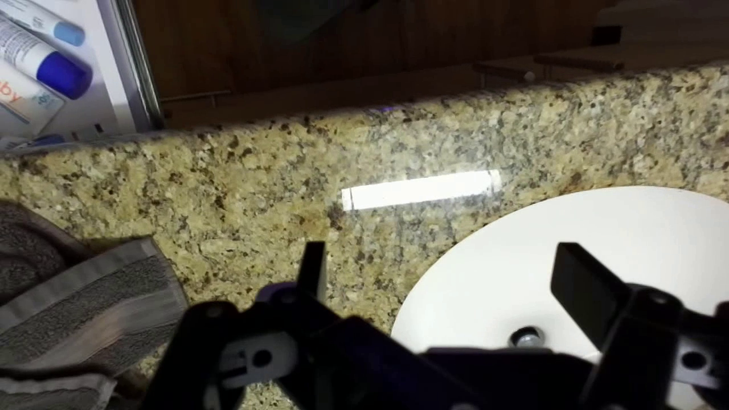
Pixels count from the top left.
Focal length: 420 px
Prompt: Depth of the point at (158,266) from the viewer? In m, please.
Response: 0.391 meters

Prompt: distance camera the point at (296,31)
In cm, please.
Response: 43.8 centimeters

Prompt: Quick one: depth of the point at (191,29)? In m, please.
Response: 1.156 meters

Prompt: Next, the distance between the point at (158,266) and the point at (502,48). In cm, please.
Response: 113.7 centimeters

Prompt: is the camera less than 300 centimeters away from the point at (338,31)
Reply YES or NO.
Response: YES

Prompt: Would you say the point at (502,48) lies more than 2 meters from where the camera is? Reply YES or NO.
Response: NO

